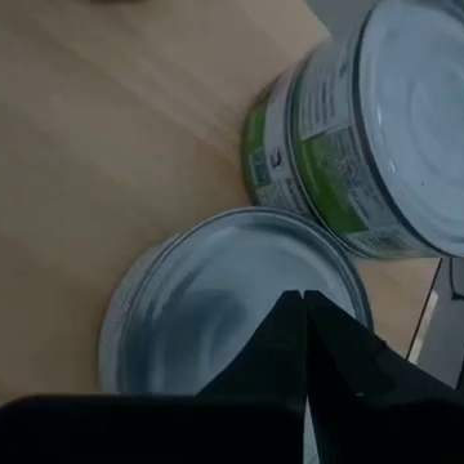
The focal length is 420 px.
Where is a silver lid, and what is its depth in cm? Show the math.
Location: (257, 253)
Endpoints: (122, 336), (342, 251)
Apparent size = √((342 − 122)² + (336 − 251)²) = 236 px
Real size ≈ 6.9 cm
Depth = focal length × real size / apparent size = 420 × 6.9 / 236 = 12.3 cm
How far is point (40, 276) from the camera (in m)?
0.12
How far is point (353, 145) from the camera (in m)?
0.11
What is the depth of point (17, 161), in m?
0.12
